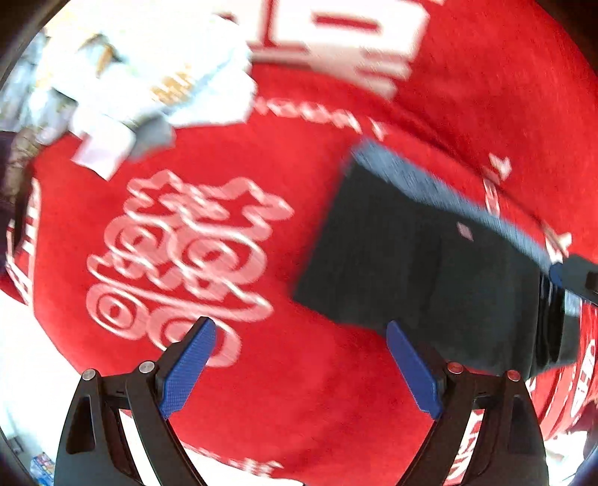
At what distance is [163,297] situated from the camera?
0.18 m

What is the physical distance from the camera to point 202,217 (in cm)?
20.1

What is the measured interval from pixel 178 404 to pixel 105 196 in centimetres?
25.3

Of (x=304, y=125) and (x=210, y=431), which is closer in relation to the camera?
(x=210, y=431)

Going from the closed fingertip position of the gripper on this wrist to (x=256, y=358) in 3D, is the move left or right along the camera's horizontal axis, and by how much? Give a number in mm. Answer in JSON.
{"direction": "left", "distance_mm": 38}

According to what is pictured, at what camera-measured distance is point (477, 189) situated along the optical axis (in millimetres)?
260

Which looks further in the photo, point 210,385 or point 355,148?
point 355,148

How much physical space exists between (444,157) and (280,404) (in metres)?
0.37

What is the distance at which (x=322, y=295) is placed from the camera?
7.50 inches

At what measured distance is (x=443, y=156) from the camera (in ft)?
0.87

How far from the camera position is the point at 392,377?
19.5cm

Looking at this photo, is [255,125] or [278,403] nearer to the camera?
[278,403]

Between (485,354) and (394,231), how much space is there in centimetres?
18.4

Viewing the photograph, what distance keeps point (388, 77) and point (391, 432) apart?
41.4 centimetres

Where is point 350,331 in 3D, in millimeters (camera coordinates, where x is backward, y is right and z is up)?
(-202, 46, -71)

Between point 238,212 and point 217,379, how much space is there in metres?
0.16

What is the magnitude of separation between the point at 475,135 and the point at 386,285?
24.4 centimetres

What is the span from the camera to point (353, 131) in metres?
0.24

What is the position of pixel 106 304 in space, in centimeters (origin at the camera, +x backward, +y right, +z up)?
(-17.3, -20.1, -5.2)

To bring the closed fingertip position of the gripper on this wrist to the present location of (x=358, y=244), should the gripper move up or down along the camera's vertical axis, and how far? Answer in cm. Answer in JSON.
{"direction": "up", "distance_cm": 4.4}

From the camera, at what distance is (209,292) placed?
189 mm

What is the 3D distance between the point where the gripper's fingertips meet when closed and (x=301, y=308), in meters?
0.07

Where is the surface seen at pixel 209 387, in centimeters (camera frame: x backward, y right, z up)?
(-17.4, -8.4, -12.2)

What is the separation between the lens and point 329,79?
0.805ft

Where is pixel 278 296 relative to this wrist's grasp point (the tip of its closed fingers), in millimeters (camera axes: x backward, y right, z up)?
(-68, -19, -2)
